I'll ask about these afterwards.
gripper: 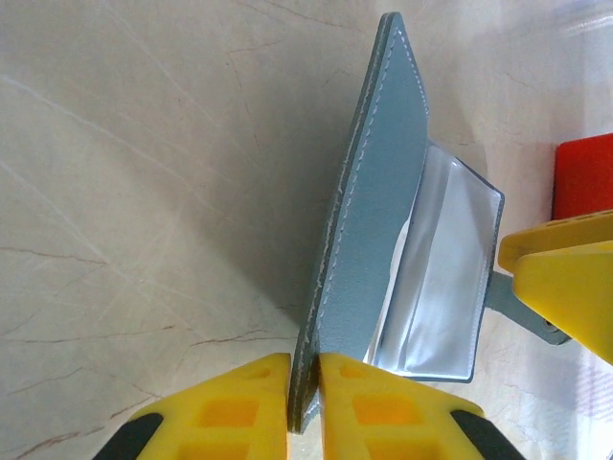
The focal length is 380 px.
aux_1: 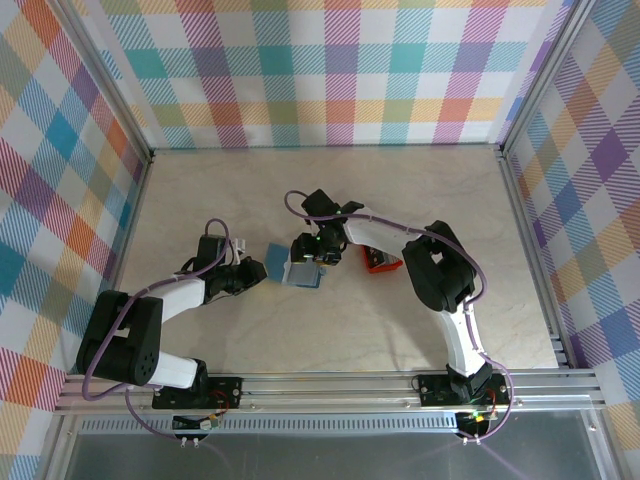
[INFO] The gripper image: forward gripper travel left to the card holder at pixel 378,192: 4 cm.
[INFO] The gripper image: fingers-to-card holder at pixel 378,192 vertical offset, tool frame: 3 cm up.
